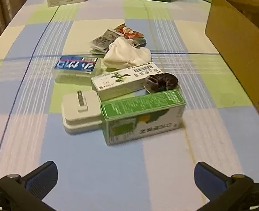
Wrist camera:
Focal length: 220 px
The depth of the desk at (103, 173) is 28.2 centimeters.
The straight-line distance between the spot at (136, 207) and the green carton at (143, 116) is 12.2 centimeters.
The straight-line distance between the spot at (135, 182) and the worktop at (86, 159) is 7.7 centimeters.
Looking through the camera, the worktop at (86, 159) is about 29.5 centimeters away.
